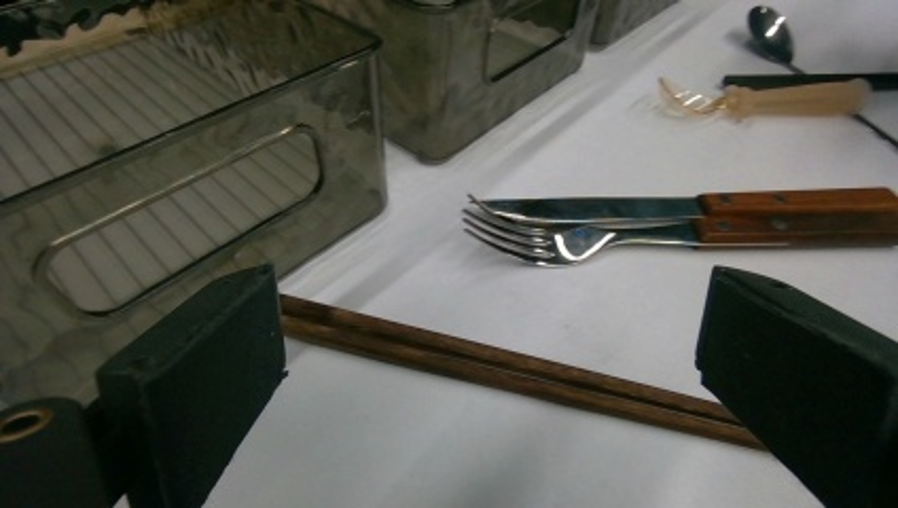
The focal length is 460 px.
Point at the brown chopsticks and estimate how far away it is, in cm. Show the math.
Pixel: (509, 371)
Edges: (517, 393), (527, 356)
Span in the image = sqrt((527 - 517)^2 + (393 - 356)^2) = 38 px
Real span: about 1.3 cm
Depth = focal length * real span / span in the image = 460 * 1.3 / 38 = 15.7 cm
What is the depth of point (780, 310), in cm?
7.4
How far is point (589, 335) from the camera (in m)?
0.17
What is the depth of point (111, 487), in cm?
5.4
